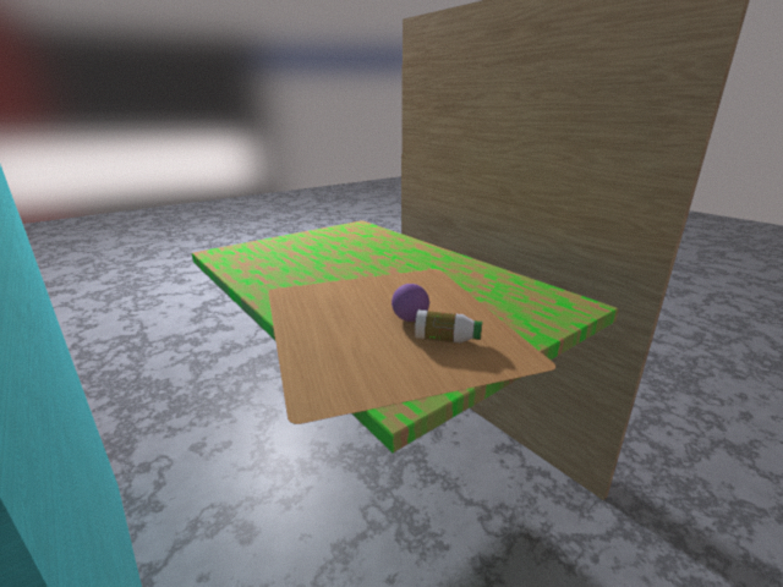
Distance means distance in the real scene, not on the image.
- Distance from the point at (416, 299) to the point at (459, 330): 9.6 centimeters
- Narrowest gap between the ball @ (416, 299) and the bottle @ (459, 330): 0.7 centimeters
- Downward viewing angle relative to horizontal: 24 deg
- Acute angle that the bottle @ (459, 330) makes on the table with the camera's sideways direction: 13 deg
